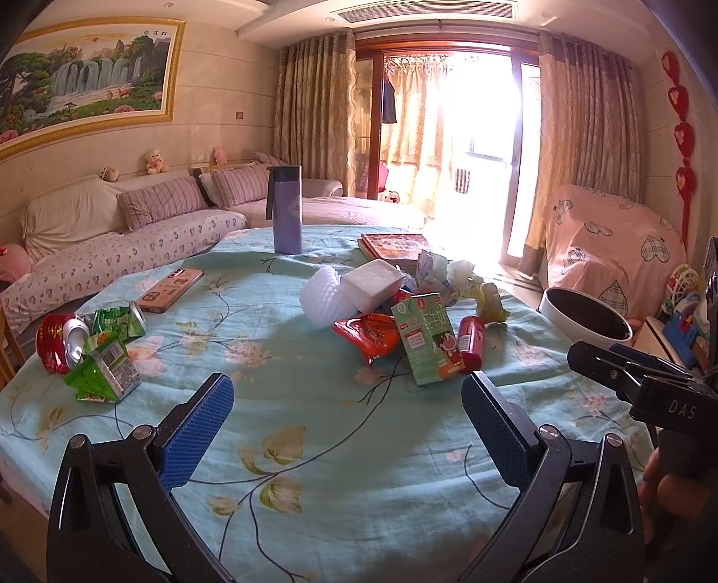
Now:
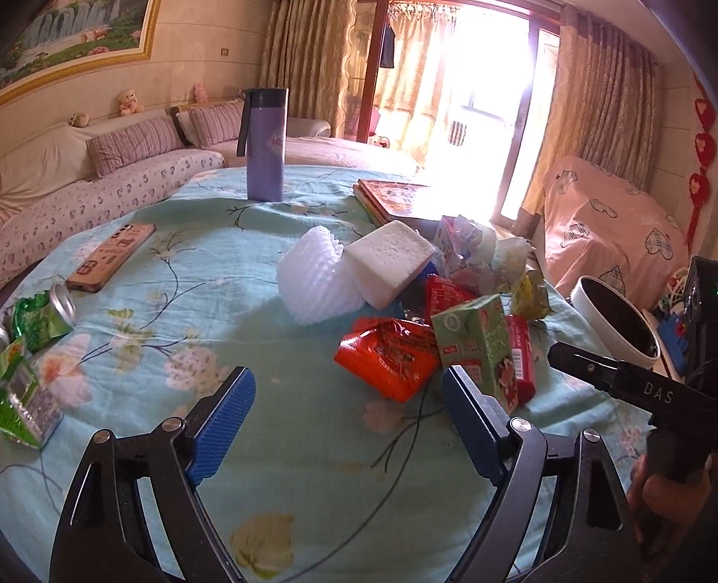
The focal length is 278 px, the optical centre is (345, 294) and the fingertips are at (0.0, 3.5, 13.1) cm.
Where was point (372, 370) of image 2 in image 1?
[356, 343]
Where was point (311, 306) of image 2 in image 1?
[322, 314]
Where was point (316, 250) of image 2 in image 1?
[324, 279]
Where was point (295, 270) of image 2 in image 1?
[311, 294]
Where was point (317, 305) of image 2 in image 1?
[326, 313]
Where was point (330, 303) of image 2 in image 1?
[334, 311]
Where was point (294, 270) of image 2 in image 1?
[310, 294]
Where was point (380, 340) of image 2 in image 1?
[362, 325]
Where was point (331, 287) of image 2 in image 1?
[334, 301]
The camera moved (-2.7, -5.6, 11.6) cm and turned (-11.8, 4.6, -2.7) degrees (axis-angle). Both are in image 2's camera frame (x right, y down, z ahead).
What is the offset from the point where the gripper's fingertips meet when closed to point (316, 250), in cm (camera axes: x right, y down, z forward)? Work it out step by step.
In image 1: (324, 279)
Lens distortion: small
Corrected for the turn = (324, 279) rotated by (11.8, -4.6, 2.7) degrees = (302, 218)
Disparity in y = 218 - 250 = -32 px
Pixels from centre = 218 - 294 = -76 px
Depth = (focal length * move down - pixels from centre * move ahead) / disparity = (278 * (-5.6) - (-76) * 11.6) / (-32) = (-1556.8 - (-881.6)) / (-32) = -675.2 / (-32) = 21.1 cm
Right of the camera = (x - centre x) * depth / focal length = (316 - 345) * 21.1 / 278 = -2.2 cm
Down from the camera = (y - centre y) * depth / focal length = (250 - 294) * 21.1 / 278 = -3.3 cm
Offset = (right, down, depth) - fingertips = (-2.2, -3.3, 21.1) - (0.0, 3.5, 13.1) = (-2.2, -6.8, 8.0) cm
Would the fingertips close on that exact spot? no
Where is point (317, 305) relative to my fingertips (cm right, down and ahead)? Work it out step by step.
In image 1: (326, 313)
Lens distortion: small
Corrected for the turn = (326, 313) rotated by (11.8, -4.6, 2.7) degrees = (304, 254)
Disparity in y = 254 - 305 = -51 px
Pixels from centre = 254 - 294 = -40 px
Depth = (focal length * move down - pixels from centre * move ahead) / disparity = (278 * (-5.6) - (-40) * 11.6) / (-51) = (-1556.8 - (-464)) / (-51) = -1092.8 / (-51) = 21.4 cm
Right of the camera = (x - centre x) * depth / focal length = (317 - 345) * 21.4 / 278 = -2.2 cm
Down from the camera = (y - centre y) * depth / focal length = (305 - 294) * 21.4 / 278 = 0.8 cm
Offset = (right, down, depth) - fingertips = (-2.2, 0.8, 21.4) - (0.0, 3.5, 13.1) = (-2.2, -2.7, 8.3) cm
Would the fingertips close on that exact spot? no
